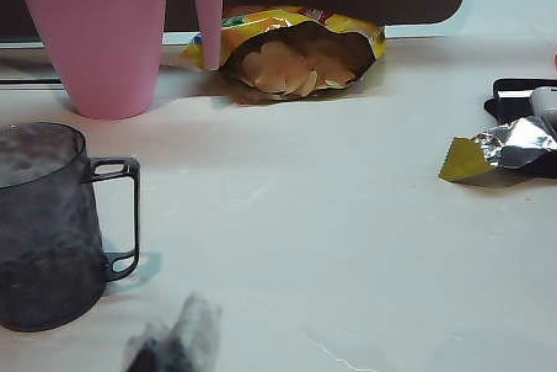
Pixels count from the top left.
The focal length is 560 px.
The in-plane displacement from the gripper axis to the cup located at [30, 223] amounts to 9.1 cm left and 11.0 cm down.
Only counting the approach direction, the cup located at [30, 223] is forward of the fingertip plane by 15.8 cm.
